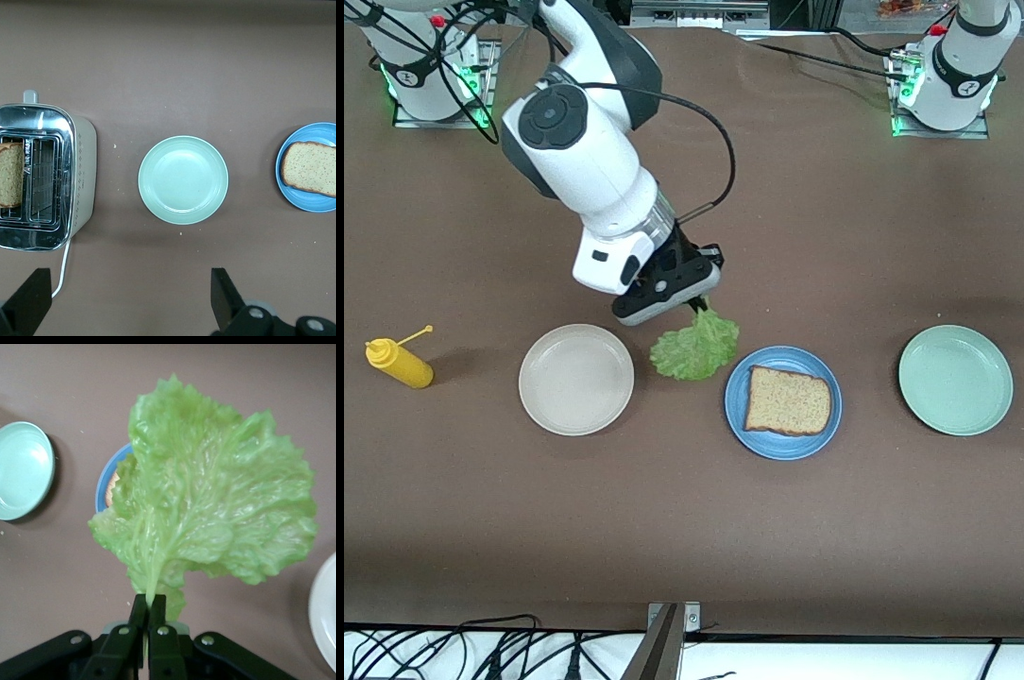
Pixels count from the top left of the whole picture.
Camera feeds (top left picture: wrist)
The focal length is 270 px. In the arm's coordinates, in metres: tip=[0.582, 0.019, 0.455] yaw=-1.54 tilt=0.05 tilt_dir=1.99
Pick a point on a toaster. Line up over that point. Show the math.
Toaster: at (82, 169)
Spot straight below the gripper: (154, 177)
Offset right in the picture ~ -0.127 m
Offset up in the picture ~ 0.032 m
Picture right, in the arm's axes = (cos(yaw), sin(yaw)) = (cos(-1.54), sin(-1.54)) = (0.031, -1.000)
Picture up, in the arm's axes = (-sin(yaw), cos(yaw)) = (1.000, 0.031)
Move = offset right * picture right + offset up * picture up = -0.127 * (0.031, -1.000) + 0.032 * (1.000, 0.031) = (0.028, 0.128) m
New position = tip + move = (0.582, 0.019) + (0.028, 0.128) = (0.610, 0.147) m
Distance to move = sqrt(0.028**2 + 0.128**2) = 0.131 m
Lined up already (within 0.02 m)? 0.131 >= 0.02, so no
